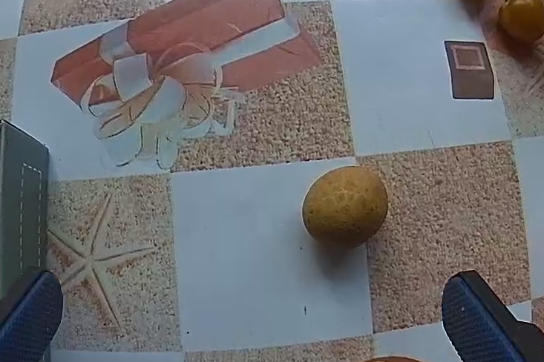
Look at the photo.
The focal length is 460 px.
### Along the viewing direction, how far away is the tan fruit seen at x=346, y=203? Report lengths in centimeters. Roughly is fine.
14 cm

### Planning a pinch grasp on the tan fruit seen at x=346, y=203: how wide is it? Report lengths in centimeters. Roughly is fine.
3 cm

